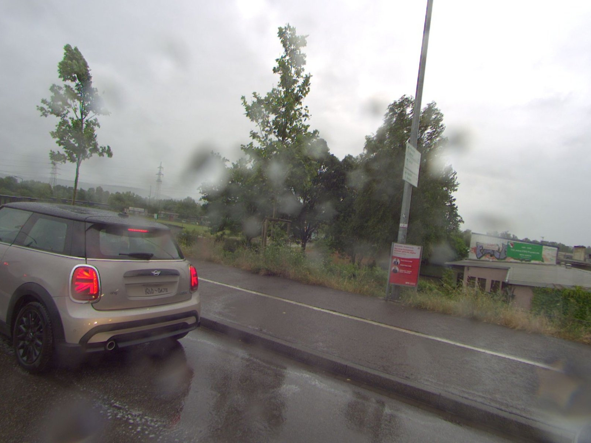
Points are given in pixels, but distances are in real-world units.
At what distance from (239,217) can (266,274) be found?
1286 inches

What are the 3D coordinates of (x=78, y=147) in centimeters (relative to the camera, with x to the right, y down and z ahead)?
(-1050, -342, 1768)

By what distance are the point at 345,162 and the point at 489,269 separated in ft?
57.0

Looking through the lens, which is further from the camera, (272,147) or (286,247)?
(286,247)

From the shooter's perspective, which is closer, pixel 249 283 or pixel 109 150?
pixel 249 283

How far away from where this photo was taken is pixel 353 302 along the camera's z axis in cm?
751

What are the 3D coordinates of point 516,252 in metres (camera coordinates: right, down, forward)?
(29.72, 4.02, 48.96)

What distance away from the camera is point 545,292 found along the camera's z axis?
16.1 meters

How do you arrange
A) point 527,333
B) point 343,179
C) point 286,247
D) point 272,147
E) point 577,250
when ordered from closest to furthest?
point 527,333 → point 272,147 → point 286,247 → point 343,179 → point 577,250

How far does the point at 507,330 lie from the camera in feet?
21.5

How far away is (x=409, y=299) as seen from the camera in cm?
822

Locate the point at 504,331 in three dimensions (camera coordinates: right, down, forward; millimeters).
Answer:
(3751, 1897, 6509)

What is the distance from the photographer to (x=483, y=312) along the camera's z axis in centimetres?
725

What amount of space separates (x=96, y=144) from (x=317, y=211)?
2625 cm

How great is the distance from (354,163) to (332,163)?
246cm

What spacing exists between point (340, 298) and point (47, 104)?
53.6 feet

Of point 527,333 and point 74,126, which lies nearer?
point 527,333

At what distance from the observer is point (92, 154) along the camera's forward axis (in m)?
17.4

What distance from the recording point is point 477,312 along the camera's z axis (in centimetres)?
717

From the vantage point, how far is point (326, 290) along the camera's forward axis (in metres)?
8.34

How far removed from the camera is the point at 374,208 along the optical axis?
34.1 metres

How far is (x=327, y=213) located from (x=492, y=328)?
105 feet

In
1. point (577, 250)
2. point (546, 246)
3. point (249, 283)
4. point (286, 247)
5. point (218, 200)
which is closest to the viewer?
point (249, 283)
